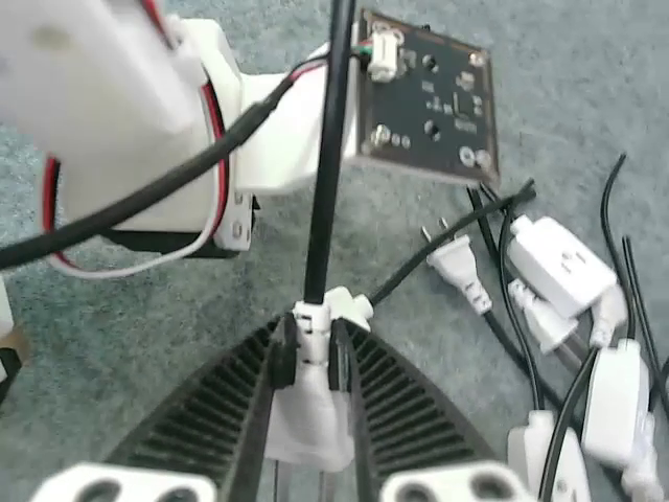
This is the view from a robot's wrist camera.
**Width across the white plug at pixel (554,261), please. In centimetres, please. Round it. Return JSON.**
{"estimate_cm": 4}

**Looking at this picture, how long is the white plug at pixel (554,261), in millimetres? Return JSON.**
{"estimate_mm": 58}

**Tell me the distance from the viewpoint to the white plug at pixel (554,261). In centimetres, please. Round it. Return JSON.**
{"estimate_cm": 25}

